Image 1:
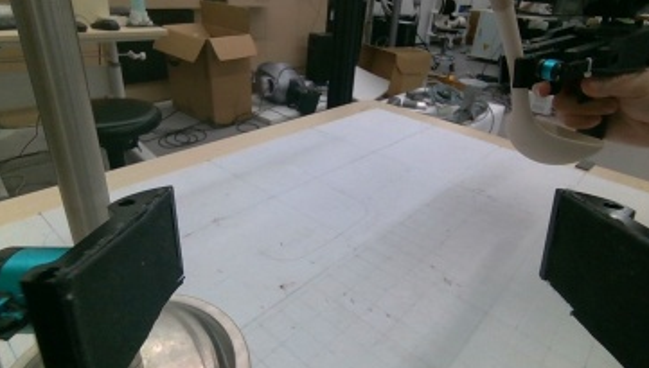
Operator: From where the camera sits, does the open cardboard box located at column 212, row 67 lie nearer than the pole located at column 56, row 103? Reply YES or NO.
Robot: NO
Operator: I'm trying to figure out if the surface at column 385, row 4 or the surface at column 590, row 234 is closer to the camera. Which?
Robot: The surface at column 590, row 234
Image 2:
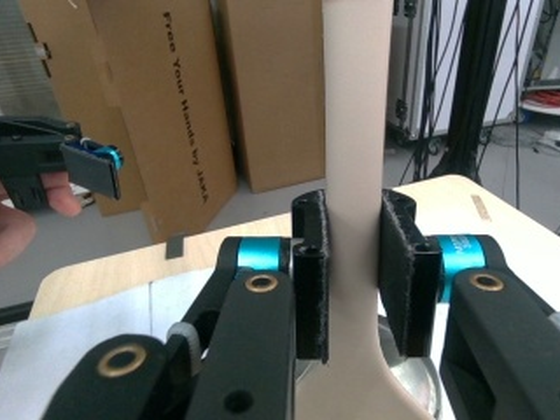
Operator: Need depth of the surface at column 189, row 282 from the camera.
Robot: 1.3 ft
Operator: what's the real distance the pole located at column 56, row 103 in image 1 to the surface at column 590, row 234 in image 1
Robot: 0.6 ft
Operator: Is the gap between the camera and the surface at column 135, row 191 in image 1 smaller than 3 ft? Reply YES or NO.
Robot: YES
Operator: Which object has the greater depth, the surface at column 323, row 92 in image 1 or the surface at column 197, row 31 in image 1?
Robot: The surface at column 323, row 92 in image 1
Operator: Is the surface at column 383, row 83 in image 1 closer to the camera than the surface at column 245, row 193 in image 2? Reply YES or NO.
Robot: NO
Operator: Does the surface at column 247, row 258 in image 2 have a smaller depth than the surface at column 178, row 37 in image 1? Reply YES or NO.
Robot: YES
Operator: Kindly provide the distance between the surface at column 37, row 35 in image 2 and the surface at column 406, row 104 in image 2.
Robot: 5.3 ft
